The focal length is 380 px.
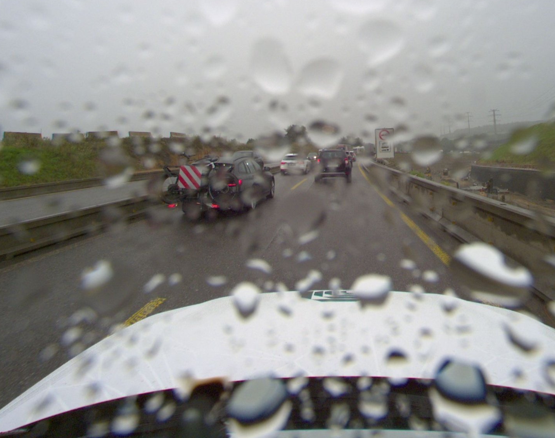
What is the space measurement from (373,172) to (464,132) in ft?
23.5

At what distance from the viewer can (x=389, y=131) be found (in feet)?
78.3

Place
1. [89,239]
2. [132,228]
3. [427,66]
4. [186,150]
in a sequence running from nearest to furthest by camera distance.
[89,239] → [132,228] → [427,66] → [186,150]

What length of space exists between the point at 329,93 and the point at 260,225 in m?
18.1

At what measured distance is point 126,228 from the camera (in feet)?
26.9

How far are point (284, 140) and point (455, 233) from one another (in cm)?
1890

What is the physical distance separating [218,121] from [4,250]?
162 inches

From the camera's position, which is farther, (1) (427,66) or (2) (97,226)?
(1) (427,66)

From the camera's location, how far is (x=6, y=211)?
481 inches

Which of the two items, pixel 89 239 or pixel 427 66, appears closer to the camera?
pixel 89 239

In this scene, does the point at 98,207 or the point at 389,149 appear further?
the point at 389,149

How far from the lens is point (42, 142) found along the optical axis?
3245 centimetres

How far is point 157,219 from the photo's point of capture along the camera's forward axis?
8270 mm

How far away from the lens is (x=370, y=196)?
24.7 metres

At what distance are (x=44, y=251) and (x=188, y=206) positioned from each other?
2.48 metres

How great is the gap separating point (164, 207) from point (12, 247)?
2528 mm

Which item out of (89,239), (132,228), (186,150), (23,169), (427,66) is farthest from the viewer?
(186,150)

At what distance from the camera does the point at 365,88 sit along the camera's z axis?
923 inches

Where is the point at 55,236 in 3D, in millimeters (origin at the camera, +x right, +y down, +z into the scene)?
(-3845, 223, 7404)

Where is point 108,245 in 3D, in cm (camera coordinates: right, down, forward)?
(-320, 42, 806)

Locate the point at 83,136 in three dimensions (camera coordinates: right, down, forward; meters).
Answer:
(-18.81, -8.28, 39.12)

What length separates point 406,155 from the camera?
23.8 meters

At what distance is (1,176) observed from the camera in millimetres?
23834
